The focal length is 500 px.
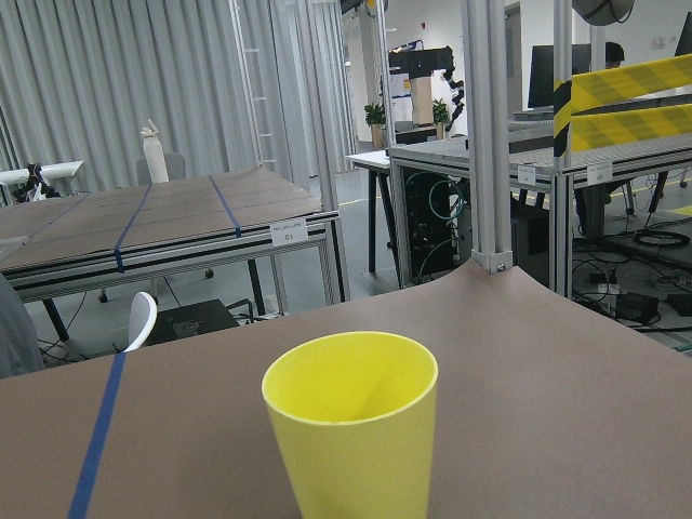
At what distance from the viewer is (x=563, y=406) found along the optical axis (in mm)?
325

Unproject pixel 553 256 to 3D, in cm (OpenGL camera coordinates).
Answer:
(57.5, 1.3, -139.5)

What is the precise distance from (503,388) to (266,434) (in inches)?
6.55

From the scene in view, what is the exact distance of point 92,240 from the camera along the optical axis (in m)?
1.12

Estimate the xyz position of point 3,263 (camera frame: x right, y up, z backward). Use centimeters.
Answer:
(-70.0, -0.4, -102.2)

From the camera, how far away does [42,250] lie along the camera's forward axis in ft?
3.63

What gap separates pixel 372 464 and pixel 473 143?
1.285 feet

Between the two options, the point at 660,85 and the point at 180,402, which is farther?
the point at 660,85

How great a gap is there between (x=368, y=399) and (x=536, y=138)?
1674mm

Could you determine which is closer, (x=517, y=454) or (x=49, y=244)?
(x=517, y=454)

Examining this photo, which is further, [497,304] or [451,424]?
[497,304]

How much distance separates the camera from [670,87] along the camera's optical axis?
1.38m

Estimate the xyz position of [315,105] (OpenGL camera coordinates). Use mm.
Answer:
(-65, 331, -1062)

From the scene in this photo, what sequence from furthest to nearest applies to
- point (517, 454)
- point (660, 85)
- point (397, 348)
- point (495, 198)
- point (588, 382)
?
1. point (660, 85)
2. point (495, 198)
3. point (588, 382)
4. point (517, 454)
5. point (397, 348)

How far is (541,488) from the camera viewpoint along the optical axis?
262 millimetres

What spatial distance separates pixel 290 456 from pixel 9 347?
72.3 cm

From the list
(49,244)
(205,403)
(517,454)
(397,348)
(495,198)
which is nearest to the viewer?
(397,348)

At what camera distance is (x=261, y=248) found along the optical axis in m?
1.10

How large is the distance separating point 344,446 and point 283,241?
936mm

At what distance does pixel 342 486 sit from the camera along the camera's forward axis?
0.20 metres

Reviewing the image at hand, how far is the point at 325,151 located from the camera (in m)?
1.09

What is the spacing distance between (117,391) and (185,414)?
0.264ft

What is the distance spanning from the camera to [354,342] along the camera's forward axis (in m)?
0.27
